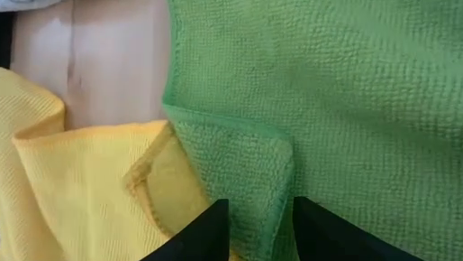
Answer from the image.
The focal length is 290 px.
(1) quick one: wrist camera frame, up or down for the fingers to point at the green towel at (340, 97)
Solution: Up.
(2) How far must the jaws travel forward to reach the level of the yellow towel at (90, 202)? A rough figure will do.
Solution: 64 millimeters.
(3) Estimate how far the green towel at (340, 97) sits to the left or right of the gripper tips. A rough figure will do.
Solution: Right 26 millimeters.
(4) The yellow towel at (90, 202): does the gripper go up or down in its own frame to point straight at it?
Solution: Down.
